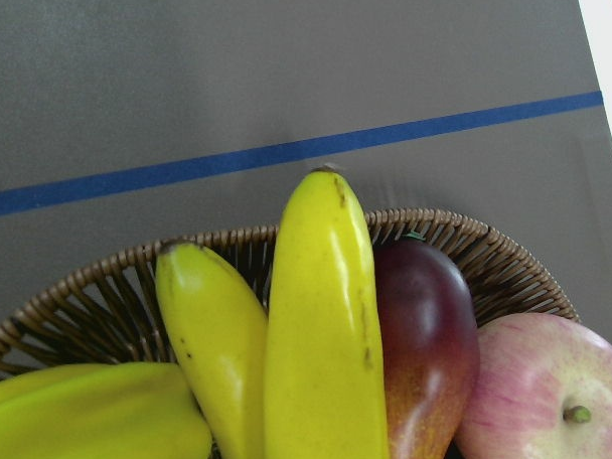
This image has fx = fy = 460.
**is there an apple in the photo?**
yes, there is

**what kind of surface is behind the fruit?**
it's a plain grey surface, like a tabletop.

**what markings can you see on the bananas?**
they have small brown spots and streaks on their yellow skin.

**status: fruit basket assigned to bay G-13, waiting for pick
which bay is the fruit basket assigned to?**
bay G-13

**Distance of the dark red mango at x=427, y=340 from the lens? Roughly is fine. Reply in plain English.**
Somewhere near 18 cm.

